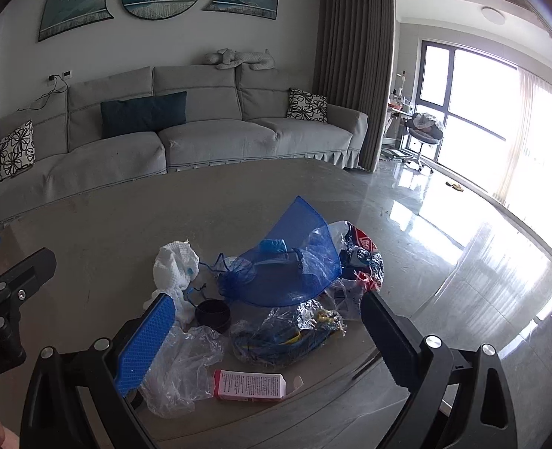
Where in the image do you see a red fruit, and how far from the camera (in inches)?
not found
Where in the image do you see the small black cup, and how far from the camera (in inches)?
(212, 315), 10.2 inches
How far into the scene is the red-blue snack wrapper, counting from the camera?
13.7 inches
